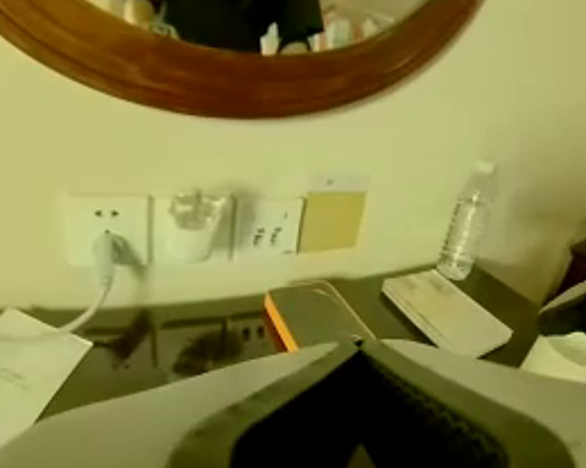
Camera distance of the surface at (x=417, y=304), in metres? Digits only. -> 0.484
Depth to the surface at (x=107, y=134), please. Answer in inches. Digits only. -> 13.3
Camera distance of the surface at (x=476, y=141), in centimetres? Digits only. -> 55.1
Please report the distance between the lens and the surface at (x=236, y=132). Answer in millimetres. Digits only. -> 388
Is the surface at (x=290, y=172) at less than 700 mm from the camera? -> Yes
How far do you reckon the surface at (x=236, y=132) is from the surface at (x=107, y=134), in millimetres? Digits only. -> 141
